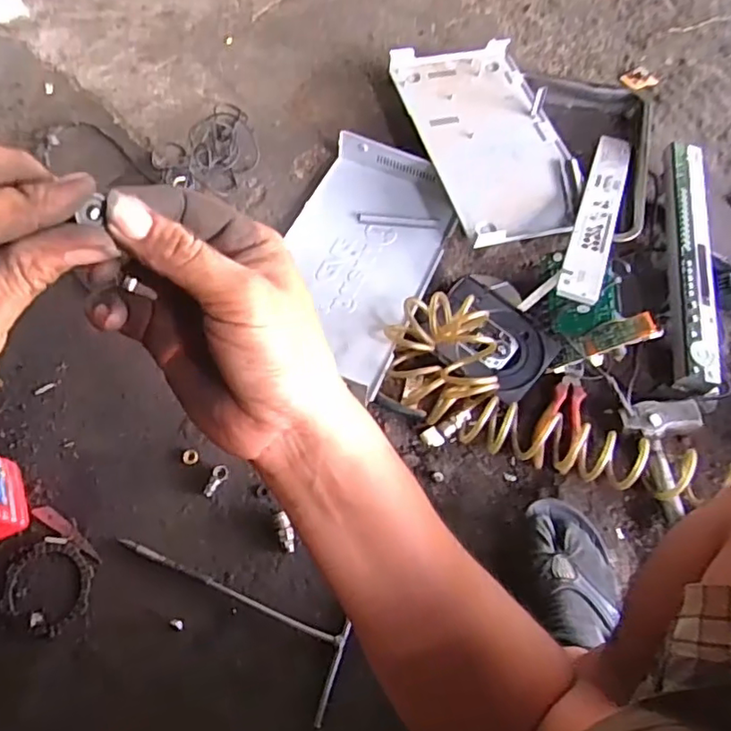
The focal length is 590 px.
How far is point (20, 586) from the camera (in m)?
0.757
